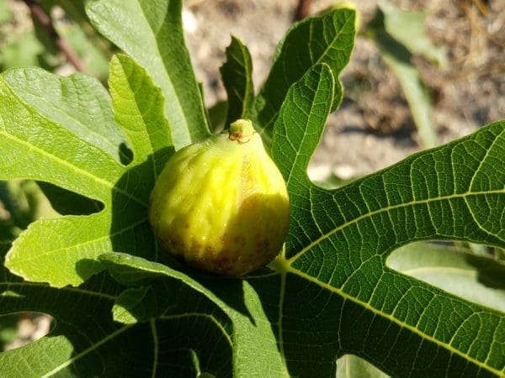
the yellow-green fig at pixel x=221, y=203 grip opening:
1.8 inches
